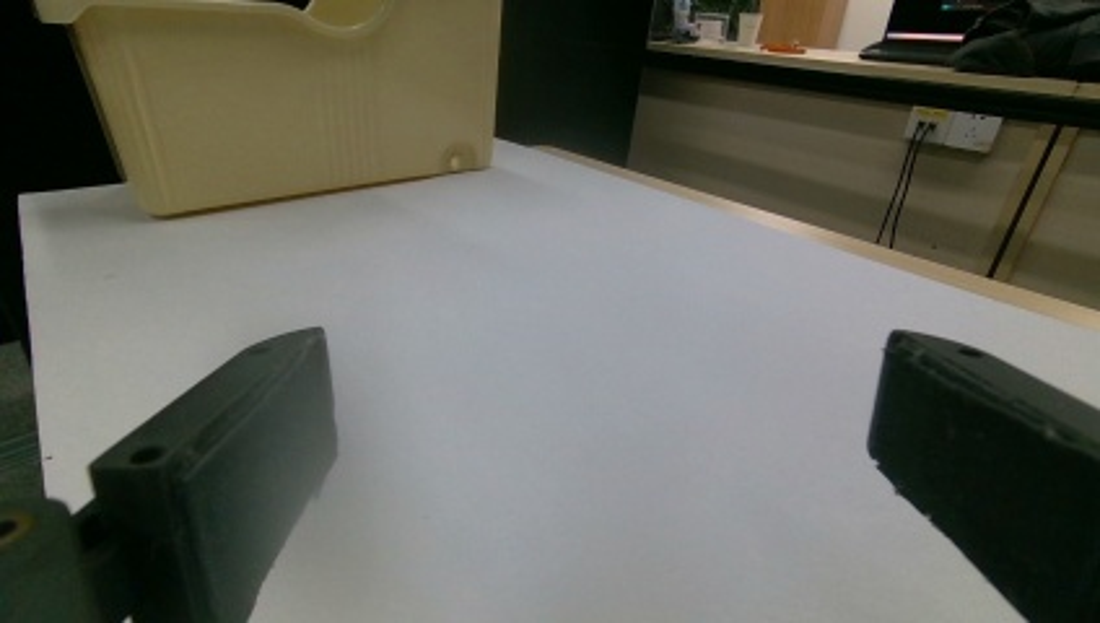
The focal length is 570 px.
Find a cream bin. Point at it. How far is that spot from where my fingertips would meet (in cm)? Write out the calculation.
Where the fingertips would meet: pixel (593, 343), depth ≈ 11.2 cm
Cream bin: pixel (286, 97), depth ≈ 45.6 cm
Ahead = object depth - fingertip depth = 45.6 - 11.2 = 34.4 cm
Right of the fingertips ≈ -22.2 cm
Down from the fingertips ≈ -18.0 cm
Distance = √(ahead² + right² + down²) = √(34.4² + (-22.2)² + (-18.0)²) = 44.7 cm
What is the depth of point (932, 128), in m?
1.236
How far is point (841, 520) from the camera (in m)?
0.210
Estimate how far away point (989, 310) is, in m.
0.370
